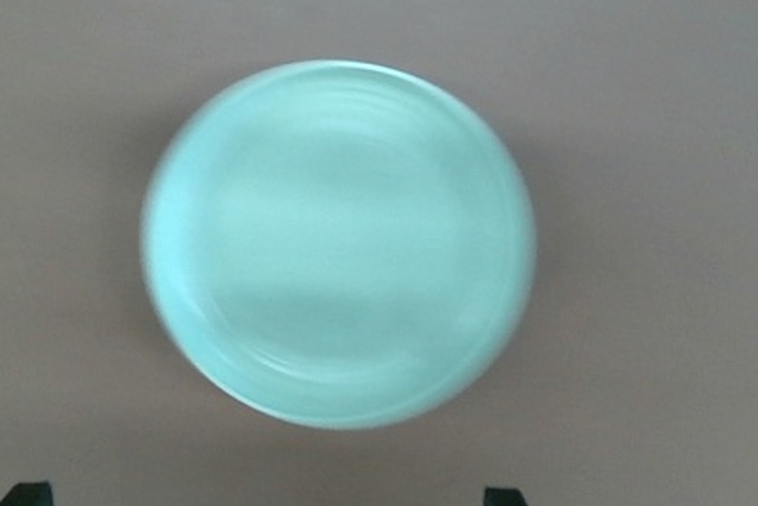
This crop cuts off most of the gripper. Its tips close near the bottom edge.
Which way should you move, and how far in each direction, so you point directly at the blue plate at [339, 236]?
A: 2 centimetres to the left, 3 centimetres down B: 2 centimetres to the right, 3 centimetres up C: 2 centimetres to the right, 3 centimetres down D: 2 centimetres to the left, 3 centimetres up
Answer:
B
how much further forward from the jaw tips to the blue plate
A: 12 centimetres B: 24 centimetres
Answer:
B
